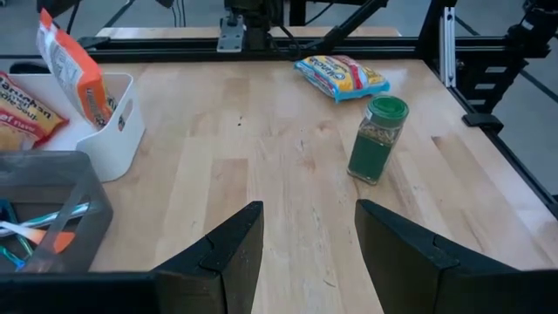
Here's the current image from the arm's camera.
Sweeping left in the camera image, does the gripper travel toward or away from the green-lidded spice jar?

Away from.

Sorting detections by x descending, would the green-lidded spice jar come after or before an object sitting exactly at the image centre?

Before.

If the green lid were pushed straight toward the packet at (74, 69), which way would it move from the camera's view, right or left?

Left.

To drag a cursor across this photo from the green lid to the packet at (74, 69), which way would you move the mouse, left or right?

Left.

If this photo were flipped upside down, would the packet at (74, 69) appear below the green-lidded spice jar?

Yes.

